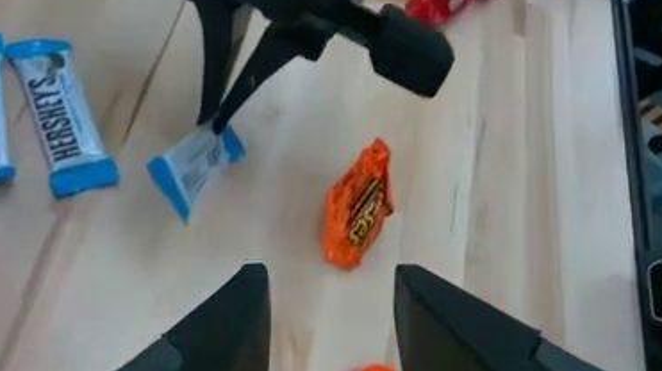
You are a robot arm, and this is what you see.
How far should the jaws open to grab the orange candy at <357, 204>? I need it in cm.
3.7 centimetres
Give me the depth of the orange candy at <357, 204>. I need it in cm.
32.6 centimetres
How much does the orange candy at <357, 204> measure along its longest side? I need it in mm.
71 millimetres
